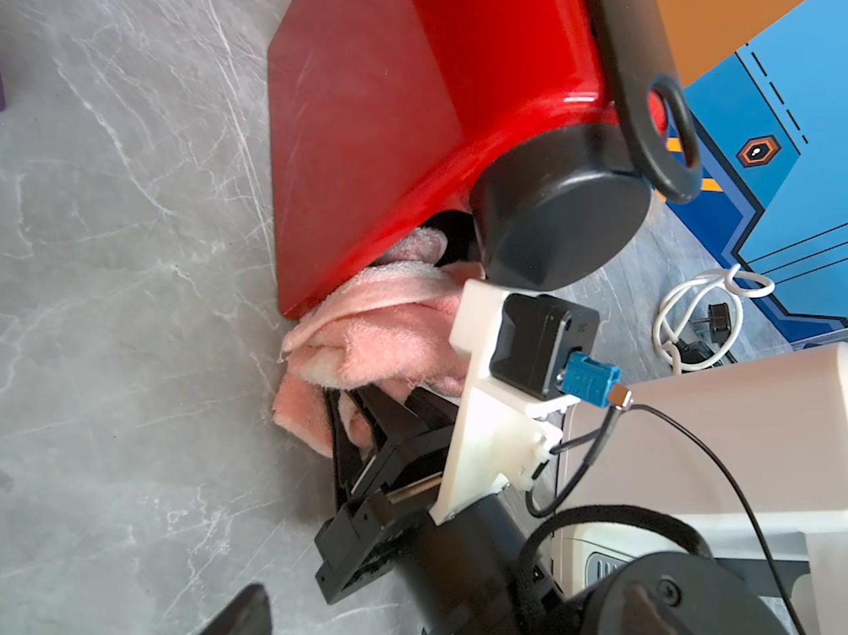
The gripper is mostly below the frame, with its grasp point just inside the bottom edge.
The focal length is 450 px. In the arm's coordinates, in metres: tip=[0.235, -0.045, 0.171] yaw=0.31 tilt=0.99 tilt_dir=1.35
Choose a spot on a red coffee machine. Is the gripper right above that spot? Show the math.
Red coffee machine: pixel (473, 85)
Where the gripper would land: (245, 559)
Error right in the picture ≈ 0.009 m
Error up in the picture ≈ 0.141 m
Picture right, in the arm's axes = (cos(yaw), sin(yaw)) = (cos(0.31), sin(0.31)) = (0.952, 0.305)
Picture up, in the arm's axes = (-sin(yaw), cos(yaw)) = (-0.305, 0.952)
Move = error right × picture right + error up × picture up = 0.009 × (0.952, 0.305) + 0.141 × (-0.305, 0.952) = (-0.034, 0.137) m
New position = tip + move = (0.235, -0.045) + (-0.034, 0.137) = (0.201, 0.092) m
Length of the move = √((-0.034)² + 0.137²) = 0.141 m
Lined up (within 0.02 m)? 0.141 ≥ 0.02, so no
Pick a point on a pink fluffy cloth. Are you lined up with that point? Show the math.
Pink fluffy cloth: pixel (375, 335)
Where the gripper would land: (245, 559)
Error right in the picture ≈ 0.019 m
Error up in the picture ≈ 0.086 m
Picture right, in the arm's axes = (cos(yaw), sin(yaw)) = (cos(0.31), sin(0.31)) = (0.952, 0.305)
Picture up, in the arm's axes = (-sin(yaw), cos(yaw)) = (-0.305, 0.952)
Move = error right × picture right + error up × picture up = 0.019 × (0.952, 0.305) + 0.086 × (-0.305, 0.952) = (-0.008, 0.088) m
New position = tip + move = (0.235, -0.045) + (-0.008, 0.088) = (0.227, 0.043) m
Length of the move = √((-0.008)² + 0.088²) = 0.088 m
Lined up (within 0.02 m)? 0.088 ≥ 0.02, so no
